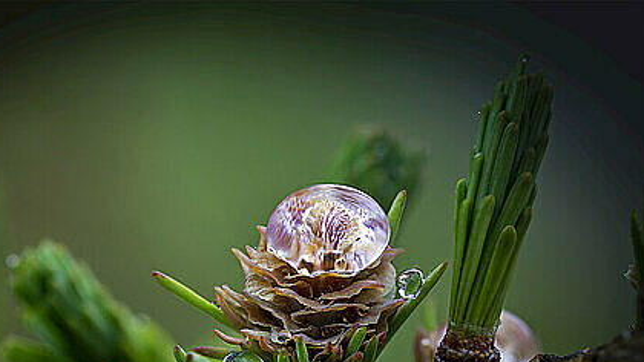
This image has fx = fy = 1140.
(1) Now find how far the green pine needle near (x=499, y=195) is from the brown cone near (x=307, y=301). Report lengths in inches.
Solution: 0.4
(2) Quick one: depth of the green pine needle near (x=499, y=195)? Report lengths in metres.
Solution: 0.058
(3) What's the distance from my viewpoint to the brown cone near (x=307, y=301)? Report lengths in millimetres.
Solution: 58
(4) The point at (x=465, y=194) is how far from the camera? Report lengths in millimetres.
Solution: 59
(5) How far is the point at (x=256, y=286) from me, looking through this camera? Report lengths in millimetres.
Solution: 59
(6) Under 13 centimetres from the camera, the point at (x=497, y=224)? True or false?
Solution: true
